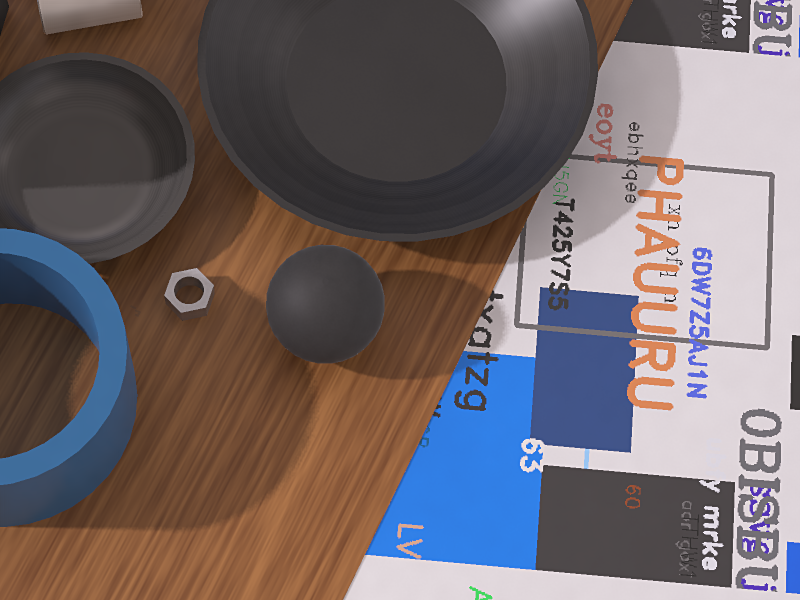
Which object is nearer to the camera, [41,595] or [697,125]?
[41,595]

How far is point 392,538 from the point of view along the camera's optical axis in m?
0.84

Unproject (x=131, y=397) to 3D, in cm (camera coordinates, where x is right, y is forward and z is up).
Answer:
(-9.5, 83.1, -3.4)

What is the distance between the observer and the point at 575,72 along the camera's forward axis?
884mm

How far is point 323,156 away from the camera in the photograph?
886 millimetres

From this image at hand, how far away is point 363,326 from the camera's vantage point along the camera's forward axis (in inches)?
32.71

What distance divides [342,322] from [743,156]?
0.586 feet

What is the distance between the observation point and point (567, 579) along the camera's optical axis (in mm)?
832

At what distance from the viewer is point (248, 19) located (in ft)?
2.93

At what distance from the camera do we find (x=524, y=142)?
2.893 feet

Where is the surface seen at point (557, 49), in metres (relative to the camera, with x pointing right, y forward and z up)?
(0.060, 0.892, 0.095)

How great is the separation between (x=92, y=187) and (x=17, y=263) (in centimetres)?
6.2

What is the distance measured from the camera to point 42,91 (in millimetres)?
886

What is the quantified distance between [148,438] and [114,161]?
0.11m

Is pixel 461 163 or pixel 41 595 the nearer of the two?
pixel 41 595

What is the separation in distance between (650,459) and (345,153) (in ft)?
0.53
